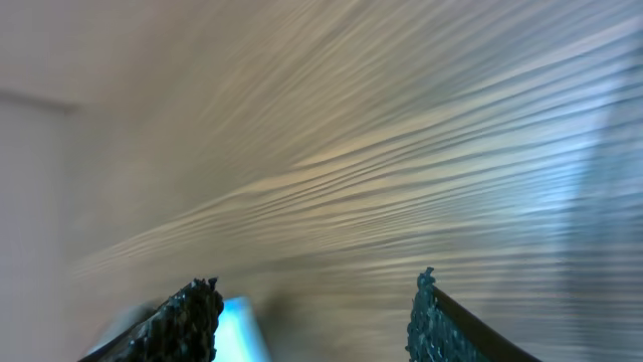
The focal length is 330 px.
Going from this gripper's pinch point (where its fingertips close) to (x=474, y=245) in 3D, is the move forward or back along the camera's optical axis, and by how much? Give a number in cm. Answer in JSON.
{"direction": "forward", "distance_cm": 8.1}

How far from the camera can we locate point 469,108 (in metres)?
0.183

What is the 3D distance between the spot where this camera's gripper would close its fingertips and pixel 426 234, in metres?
0.119

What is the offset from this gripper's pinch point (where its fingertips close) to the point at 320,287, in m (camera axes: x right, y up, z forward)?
(0.002, -0.047, 0.152)

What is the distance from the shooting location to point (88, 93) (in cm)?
75.7

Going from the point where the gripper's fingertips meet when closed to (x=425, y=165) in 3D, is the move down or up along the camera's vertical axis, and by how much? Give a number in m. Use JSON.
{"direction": "up", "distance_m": 0.043}

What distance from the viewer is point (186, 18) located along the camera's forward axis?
1.482 ft

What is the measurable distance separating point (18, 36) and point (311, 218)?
2.222ft

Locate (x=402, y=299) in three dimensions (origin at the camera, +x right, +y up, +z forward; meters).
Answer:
(0.052, -0.074, 0.202)

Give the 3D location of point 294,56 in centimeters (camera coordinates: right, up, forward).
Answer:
(-2.1, 10.8, 28.8)

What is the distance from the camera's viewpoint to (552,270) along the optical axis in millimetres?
152

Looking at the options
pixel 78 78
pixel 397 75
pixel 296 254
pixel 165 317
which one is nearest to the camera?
pixel 165 317

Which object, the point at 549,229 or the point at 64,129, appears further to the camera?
the point at 64,129

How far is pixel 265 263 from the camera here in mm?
294

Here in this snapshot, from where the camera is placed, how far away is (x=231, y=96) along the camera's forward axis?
354 mm

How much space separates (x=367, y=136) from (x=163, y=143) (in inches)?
13.93

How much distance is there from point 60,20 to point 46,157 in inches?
15.25

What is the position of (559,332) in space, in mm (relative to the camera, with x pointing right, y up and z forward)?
(111, -71, 149)

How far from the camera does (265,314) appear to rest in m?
0.289

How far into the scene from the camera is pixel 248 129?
32.7 cm

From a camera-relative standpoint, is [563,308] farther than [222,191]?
No

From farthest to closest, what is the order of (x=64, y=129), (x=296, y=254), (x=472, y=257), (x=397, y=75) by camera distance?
(x=64, y=129)
(x=296, y=254)
(x=397, y=75)
(x=472, y=257)

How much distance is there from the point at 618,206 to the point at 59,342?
96.9 centimetres

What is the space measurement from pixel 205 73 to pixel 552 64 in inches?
14.08

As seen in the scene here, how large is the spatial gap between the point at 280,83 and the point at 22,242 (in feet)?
2.556

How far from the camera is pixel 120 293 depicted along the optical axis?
0.547 meters

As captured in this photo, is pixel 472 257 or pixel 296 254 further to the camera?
pixel 296 254
